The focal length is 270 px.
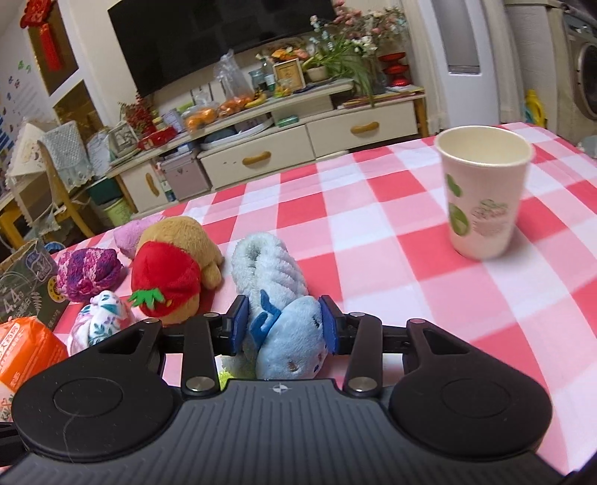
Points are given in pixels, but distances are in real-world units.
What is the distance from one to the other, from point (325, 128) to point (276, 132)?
217 mm

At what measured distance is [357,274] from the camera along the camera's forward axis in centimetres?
17.8

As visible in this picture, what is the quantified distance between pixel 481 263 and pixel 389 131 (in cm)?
117.9

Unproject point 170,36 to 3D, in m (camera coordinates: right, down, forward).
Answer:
(-0.598, -1.057, 1.100)

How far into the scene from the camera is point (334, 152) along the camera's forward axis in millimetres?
1213

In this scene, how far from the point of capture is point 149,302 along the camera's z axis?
0.148 meters

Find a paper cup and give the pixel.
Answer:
(483,194)

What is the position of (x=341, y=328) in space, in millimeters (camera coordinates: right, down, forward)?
(21, 33, 93)

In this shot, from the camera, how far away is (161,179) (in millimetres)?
1326

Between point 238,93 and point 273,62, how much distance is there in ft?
0.886

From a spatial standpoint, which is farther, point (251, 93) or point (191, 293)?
point (251, 93)

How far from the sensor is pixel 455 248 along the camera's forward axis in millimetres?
161

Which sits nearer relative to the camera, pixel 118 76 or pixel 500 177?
pixel 500 177

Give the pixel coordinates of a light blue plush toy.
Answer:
(283, 298)

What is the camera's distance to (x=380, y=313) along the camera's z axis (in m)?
0.147

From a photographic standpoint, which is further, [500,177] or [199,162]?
[199,162]

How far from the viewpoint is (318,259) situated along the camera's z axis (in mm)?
203

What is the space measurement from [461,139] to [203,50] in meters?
1.455

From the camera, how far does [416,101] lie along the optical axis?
1.065m

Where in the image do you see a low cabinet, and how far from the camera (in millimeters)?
(261,149), 1212 millimeters
